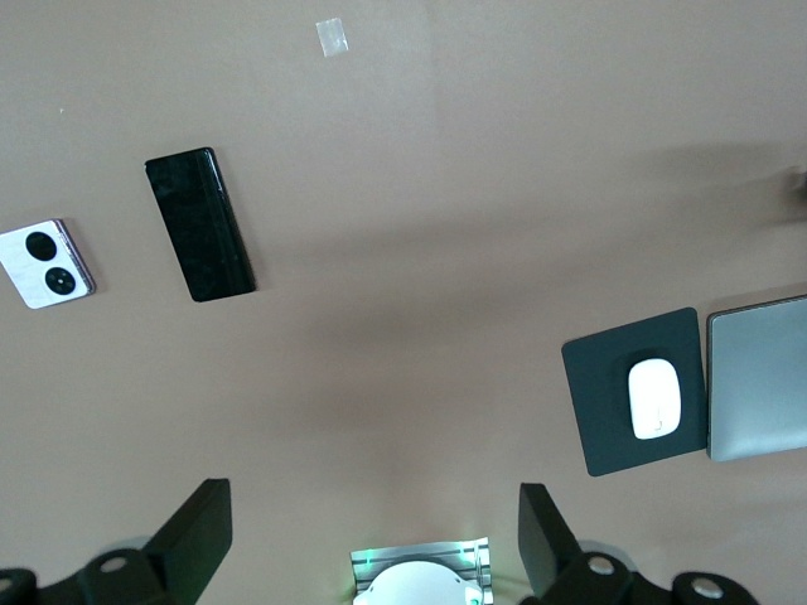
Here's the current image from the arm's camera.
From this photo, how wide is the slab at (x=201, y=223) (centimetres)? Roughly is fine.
7

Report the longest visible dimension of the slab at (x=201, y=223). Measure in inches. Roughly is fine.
6

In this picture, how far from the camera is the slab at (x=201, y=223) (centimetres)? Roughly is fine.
52

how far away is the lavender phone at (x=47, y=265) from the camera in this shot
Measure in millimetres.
522

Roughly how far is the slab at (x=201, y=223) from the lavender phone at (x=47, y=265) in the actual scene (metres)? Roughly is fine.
0.17

